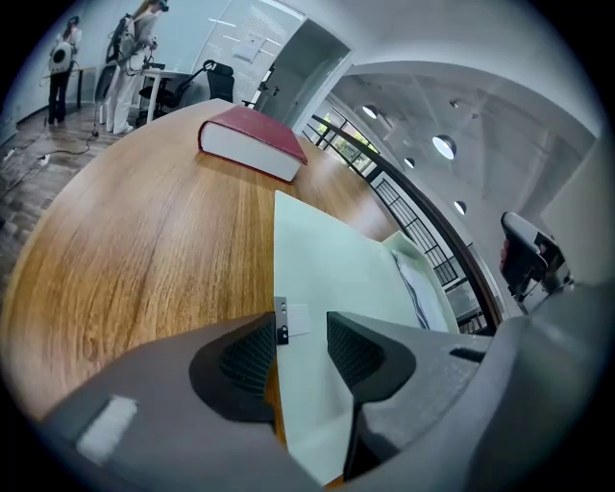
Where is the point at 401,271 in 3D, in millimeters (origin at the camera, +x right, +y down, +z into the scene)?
(226, 69, 305)

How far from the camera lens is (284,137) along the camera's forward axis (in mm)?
261

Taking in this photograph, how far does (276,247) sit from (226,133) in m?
0.19

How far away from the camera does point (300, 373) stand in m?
0.09

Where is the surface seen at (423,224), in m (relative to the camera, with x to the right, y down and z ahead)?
(4.804, -0.752, 4.963)

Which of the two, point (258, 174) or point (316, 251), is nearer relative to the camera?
point (316, 251)

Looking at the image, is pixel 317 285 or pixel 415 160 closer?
pixel 317 285

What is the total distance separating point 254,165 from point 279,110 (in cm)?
552.9

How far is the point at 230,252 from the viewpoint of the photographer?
0.398ft

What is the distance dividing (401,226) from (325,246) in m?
0.85

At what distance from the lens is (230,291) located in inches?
4.03

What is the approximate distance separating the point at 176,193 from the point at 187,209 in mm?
27

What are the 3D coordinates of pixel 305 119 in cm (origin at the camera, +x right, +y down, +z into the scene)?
(-1.7, -217.9, 210.3)

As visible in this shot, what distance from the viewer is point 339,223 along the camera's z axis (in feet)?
0.91

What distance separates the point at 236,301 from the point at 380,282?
17.3 cm

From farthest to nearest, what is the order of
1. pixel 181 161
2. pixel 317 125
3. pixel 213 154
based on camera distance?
1. pixel 317 125
2. pixel 213 154
3. pixel 181 161

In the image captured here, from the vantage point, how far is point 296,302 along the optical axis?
0.13 metres

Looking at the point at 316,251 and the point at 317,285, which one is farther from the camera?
the point at 316,251

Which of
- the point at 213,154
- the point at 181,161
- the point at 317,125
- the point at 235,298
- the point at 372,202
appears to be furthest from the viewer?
the point at 317,125

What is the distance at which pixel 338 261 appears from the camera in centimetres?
18.5

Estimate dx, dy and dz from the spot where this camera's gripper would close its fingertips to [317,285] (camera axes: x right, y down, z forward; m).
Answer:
(0.004, -0.008, 0.039)

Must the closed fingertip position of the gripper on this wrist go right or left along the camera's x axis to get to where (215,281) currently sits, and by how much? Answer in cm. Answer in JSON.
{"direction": "left", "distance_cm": 7.8}

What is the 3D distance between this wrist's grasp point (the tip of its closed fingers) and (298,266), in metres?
0.06

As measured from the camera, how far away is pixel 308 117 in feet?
6.84

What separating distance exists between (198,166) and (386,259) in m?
0.39

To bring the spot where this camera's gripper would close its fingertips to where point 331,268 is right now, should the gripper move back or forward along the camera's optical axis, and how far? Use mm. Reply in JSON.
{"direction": "forward", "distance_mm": 58}

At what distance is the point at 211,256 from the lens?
0.11 meters
